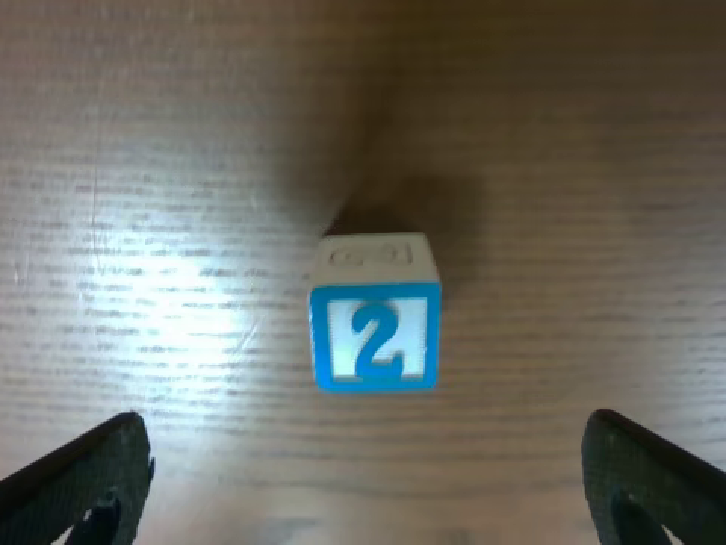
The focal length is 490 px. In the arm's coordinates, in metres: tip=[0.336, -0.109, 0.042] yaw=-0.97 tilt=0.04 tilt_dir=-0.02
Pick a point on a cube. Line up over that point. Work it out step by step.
Cube: pixel (374, 295)
Going straight down, the gripper lands at: (355, 373)
Gap right in the picture ≈ 0.003 m
Gap up in the picture ≈ 0.021 m
Picture right, in the arm's axes = (cos(yaw), sin(yaw)) = (cos(-0.97), sin(-0.97)) = (0.565, -0.825)
Picture up, in the arm's axes = (-sin(yaw), cos(yaw)) = (0.825, 0.565)
Move = gap right * picture right + gap up * picture up = 0.003 * (0.565, -0.825) + 0.021 * (0.825, 0.565) = (0.019, 0.009) m
Target = tip + move = (0.336, -0.109) + (0.019, 0.009) = (0.355, -0.100) m
Distance to move = sqrt(0.019^2 + 0.009^2) = 0.021 m
Already lined up (within 0.02 m)? 0.021 >= 0.02, so no
